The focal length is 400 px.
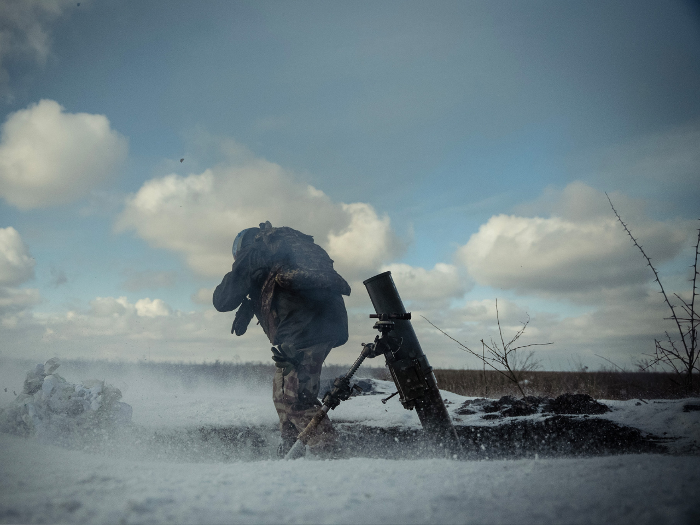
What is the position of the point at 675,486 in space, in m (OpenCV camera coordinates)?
(1.09, 0.75, 1.33)

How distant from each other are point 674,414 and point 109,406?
219 inches

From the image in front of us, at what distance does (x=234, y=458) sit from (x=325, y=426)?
1661 millimetres

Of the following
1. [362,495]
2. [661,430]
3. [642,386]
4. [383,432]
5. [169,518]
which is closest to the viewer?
[169,518]

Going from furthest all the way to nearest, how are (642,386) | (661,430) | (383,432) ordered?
(642,386), (383,432), (661,430)

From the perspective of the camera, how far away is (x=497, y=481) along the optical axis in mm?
1506

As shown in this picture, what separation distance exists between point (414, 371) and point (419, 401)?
277 millimetres

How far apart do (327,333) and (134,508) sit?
8.80 ft

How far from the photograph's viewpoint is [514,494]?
134cm

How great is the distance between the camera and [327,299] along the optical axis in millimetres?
3877

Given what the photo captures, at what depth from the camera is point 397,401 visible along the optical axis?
5438mm

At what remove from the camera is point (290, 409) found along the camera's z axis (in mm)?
3555

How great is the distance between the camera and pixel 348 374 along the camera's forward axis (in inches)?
109

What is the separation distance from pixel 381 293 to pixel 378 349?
63 centimetres

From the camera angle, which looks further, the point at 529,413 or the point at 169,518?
the point at 529,413

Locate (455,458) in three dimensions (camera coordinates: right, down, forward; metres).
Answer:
(0.88, 1.62, 3.29)

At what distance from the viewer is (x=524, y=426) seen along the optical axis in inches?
164

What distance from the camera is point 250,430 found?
4746mm

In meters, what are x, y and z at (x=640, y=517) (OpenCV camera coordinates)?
(0.82, 0.72, 1.12)

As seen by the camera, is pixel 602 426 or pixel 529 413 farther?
pixel 529 413

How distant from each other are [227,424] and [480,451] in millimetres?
2910

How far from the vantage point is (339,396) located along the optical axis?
9.26 feet

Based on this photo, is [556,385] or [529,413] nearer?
[529,413]
